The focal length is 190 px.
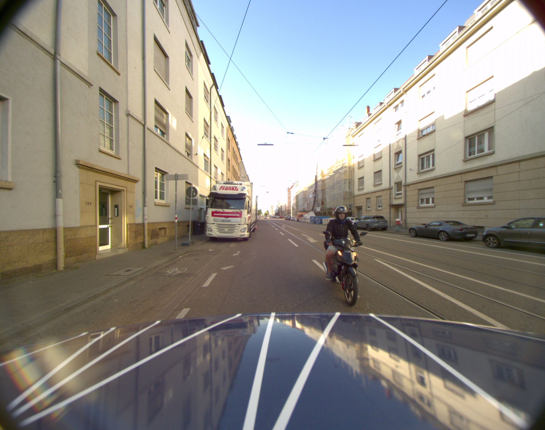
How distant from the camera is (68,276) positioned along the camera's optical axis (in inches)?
193

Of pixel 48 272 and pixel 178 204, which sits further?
pixel 178 204

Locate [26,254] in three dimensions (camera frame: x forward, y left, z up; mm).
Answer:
(4267, 5511, -836)

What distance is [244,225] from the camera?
428 inches

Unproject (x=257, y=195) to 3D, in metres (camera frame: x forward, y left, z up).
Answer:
(21.14, 1.73, 2.33)

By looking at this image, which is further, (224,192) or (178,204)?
(178,204)

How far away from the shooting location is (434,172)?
1634 centimetres

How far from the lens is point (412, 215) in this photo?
18.8 m

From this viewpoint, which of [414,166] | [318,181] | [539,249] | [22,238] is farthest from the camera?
[318,181]

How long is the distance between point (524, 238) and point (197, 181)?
18.6 meters

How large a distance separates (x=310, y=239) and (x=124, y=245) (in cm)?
971

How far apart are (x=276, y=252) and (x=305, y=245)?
232cm

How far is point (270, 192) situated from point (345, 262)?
30.2 m

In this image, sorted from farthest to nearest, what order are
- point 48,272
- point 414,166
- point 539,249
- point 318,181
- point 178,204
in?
point 318,181 > point 414,166 > point 178,204 > point 539,249 > point 48,272

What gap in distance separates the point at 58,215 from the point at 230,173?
91.6 ft

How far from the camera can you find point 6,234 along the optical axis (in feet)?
13.0

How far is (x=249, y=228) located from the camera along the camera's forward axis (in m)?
11.7

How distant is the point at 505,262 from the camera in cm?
670

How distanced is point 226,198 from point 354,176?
2573cm

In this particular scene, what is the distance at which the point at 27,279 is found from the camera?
429 centimetres

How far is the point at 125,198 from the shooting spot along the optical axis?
737 centimetres

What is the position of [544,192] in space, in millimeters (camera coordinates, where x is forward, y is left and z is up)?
(10010, -14149, 1312)
